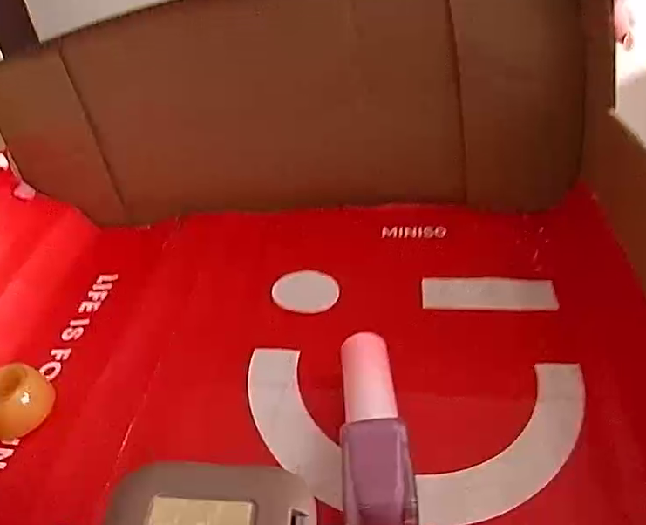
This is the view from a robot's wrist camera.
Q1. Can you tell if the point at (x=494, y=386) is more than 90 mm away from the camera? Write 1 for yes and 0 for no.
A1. 1

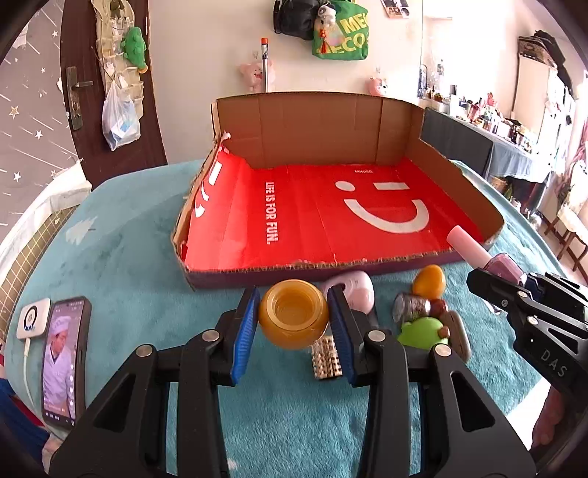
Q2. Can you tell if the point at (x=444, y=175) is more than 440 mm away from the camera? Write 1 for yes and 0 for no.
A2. 0

